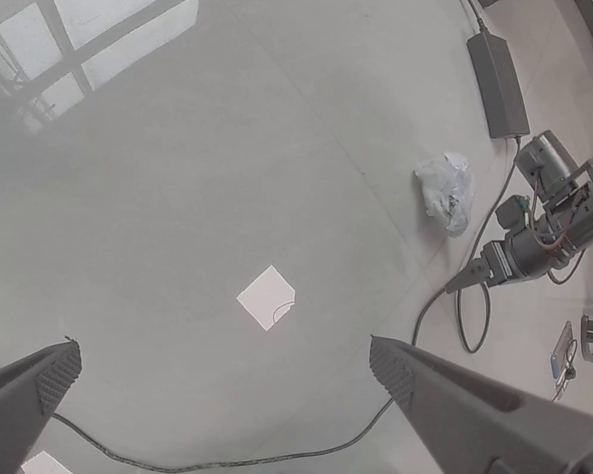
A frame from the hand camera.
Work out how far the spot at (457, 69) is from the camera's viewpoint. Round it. approx. 0.50 m
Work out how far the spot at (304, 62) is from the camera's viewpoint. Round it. approx. 0.37 m
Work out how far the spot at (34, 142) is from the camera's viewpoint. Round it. approx. 0.23 m
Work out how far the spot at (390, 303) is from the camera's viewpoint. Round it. approx. 0.44 m
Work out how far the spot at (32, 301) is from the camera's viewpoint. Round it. approx. 0.25 m
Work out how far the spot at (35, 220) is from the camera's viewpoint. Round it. approx. 0.24 m
